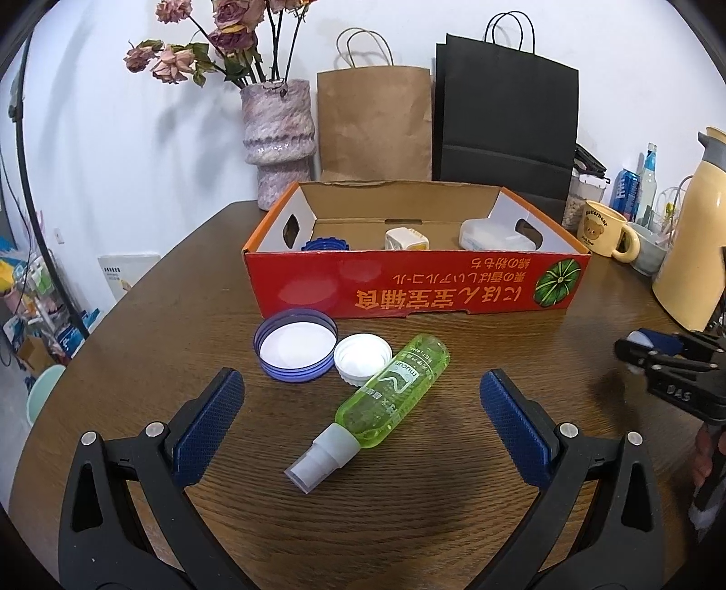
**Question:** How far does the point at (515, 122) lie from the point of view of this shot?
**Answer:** 13.5 inches

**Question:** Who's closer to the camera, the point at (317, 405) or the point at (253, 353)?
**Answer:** the point at (317, 405)

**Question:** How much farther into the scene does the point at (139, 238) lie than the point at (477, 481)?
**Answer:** 21.2 inches

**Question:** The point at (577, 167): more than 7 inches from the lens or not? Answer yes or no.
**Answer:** yes

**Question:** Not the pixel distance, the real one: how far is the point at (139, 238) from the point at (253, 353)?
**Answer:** 30.9 inches

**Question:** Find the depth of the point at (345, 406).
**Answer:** 5.8 inches

